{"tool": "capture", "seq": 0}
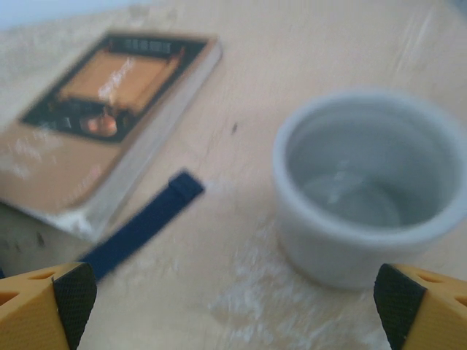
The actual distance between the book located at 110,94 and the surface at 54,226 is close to 117 mm.
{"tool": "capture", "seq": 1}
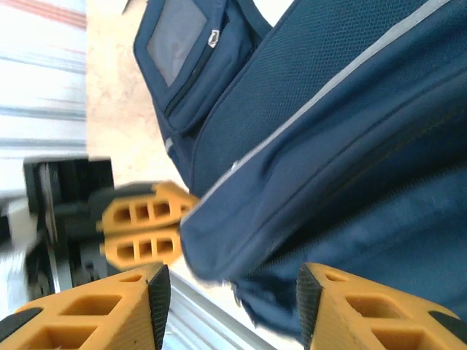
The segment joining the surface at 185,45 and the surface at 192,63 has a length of 26 mm.
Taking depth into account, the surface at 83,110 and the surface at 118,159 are 248 mm apart.
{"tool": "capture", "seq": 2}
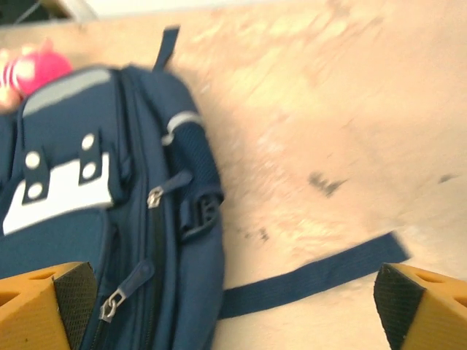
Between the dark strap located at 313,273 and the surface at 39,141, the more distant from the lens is the surface at 39,141.
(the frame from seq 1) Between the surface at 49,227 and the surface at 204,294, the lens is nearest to the surface at 49,227.
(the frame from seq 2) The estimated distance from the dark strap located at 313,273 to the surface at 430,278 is 168 mm.
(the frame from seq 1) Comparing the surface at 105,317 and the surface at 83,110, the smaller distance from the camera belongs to the surface at 105,317.
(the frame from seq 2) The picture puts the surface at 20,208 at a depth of 254 mm.
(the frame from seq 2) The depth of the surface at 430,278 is 80 mm.
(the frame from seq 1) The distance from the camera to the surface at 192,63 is 260 mm.
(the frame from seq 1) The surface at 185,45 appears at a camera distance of 272 mm.
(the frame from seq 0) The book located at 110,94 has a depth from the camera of 247 mm.
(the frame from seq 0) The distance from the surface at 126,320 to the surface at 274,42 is 269 mm.
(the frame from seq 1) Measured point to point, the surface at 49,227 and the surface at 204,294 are 285 mm apart.
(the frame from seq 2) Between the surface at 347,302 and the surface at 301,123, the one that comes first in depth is the surface at 347,302.
